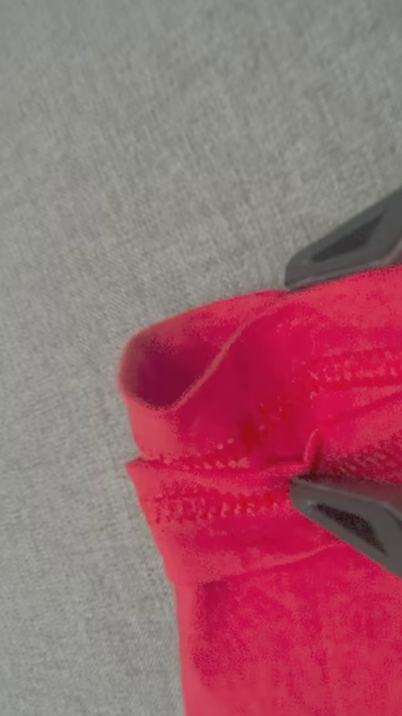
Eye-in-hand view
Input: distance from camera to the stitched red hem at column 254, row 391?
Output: Around 9.6 cm.
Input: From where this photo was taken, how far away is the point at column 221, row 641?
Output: Around 10.6 cm.
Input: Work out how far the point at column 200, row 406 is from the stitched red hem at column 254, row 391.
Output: Around 1.0 cm.
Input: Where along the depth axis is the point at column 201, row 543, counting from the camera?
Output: Around 10.3 cm.
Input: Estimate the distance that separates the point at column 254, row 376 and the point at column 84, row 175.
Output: Around 5.4 cm.
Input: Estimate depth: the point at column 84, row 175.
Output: Around 11.6 cm.
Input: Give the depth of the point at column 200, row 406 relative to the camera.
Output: Around 9.3 cm.
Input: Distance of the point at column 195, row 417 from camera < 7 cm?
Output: No.
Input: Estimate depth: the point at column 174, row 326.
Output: Around 10.4 cm.
